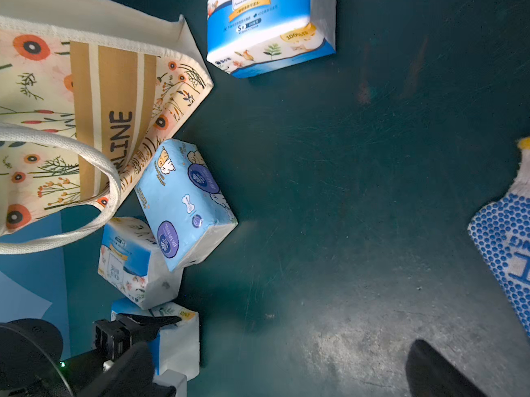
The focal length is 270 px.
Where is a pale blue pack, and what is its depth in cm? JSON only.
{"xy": [190, 218], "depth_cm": 33.7}
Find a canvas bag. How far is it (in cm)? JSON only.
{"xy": [50, 83], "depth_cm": 28.9}
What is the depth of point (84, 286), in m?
0.625
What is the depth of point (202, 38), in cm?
40.7
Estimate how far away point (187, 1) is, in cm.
42.8
